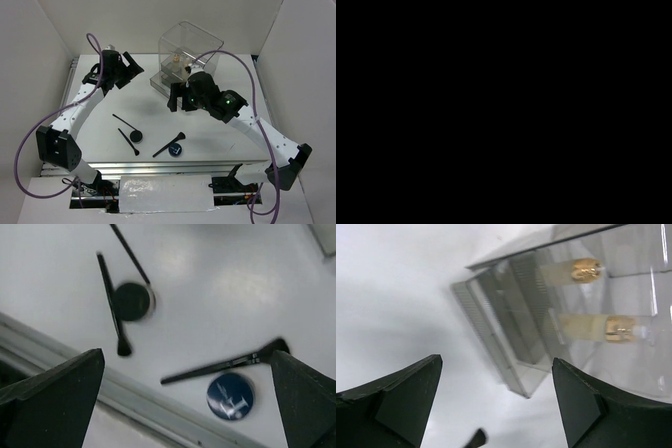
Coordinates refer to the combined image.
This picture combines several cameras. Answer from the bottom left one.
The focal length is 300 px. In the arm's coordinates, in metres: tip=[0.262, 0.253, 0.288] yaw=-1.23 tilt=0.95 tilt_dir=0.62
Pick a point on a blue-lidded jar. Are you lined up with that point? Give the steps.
Blue-lidded jar: pixel (230, 396)
Spot straight below the gripper: (266, 339)
Offset right in the picture ≈ -0.043 m
Offset up in the picture ≈ -0.075 m
Picture right, in the arm's axes = (cos(yaw), sin(yaw)) = (cos(-1.23), sin(-1.23)) = (0.334, -0.942)
Picture up, in the arm's axes = (-sin(yaw), cos(yaw)) = (0.942, 0.334)
Move = offset right × picture right + offset up × picture up = -0.043 × (0.334, -0.942) + (-0.075) × (0.942, 0.334) = (-0.085, 0.015) m
Target = tip + move = (0.262, 0.253) + (-0.085, 0.015) = (0.177, 0.268) m
Length of the move = √((-0.085)² + 0.015²) = 0.086 m
Lined up (within 0.02 m)? 0.086 ≥ 0.02, so no
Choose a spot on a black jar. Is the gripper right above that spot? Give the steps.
Black jar: pixel (134, 300)
Spot straight below the gripper: (266, 339)
Offset right in the picture ≈ -0.186 m
Offset up in the picture ≈ 0.054 m
Picture right, in the arm's axes = (cos(yaw), sin(yaw)) = (cos(-1.23), sin(-1.23)) = (0.334, -0.942)
Picture up, in the arm's axes = (-sin(yaw), cos(yaw)) = (0.942, 0.334)
Move = offset right × picture right + offset up × picture up = -0.186 × (0.334, -0.942) + 0.054 × (0.942, 0.334) = (-0.011, 0.193) m
Target = tip + move = (0.262, 0.253) + (-0.011, 0.193) = (0.251, 0.446) m
Length of the move = √((-0.011)² + 0.193²) = 0.193 m
Lined up (within 0.02 m)? 0.193 ≥ 0.02, so no
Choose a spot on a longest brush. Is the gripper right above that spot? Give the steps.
Longest brush: pixel (225, 363)
Spot straight below the gripper: (266, 339)
Offset right in the picture ≈ -0.056 m
Offset up in the picture ≈ -0.034 m
Picture right, in the arm's axes = (cos(yaw), sin(yaw)) = (cos(-1.23), sin(-1.23)) = (0.334, -0.942)
Picture up, in the arm's axes = (-sin(yaw), cos(yaw)) = (0.942, 0.334)
Move = offset right × picture right + offset up × picture up = -0.056 × (0.334, -0.942) + (-0.034) × (0.942, 0.334) = (-0.051, 0.041) m
Target = tip + move = (0.262, 0.253) + (-0.051, 0.041) = (0.211, 0.294) m
Length of the move = √((-0.051)² + 0.041²) = 0.065 m
Lined up (within 0.02 m)? 0.065 ≥ 0.02, so no
